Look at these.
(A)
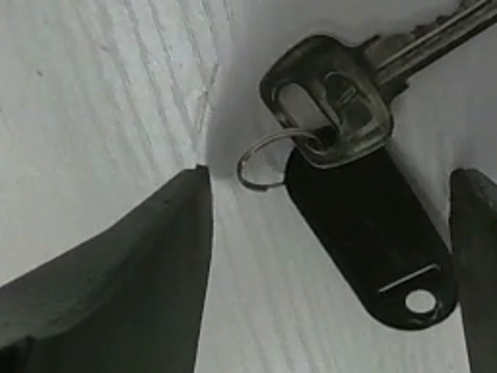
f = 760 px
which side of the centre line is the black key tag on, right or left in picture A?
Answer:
right
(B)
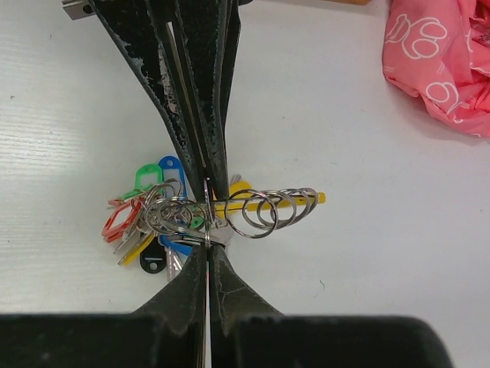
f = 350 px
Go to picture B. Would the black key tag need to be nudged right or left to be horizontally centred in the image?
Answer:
right
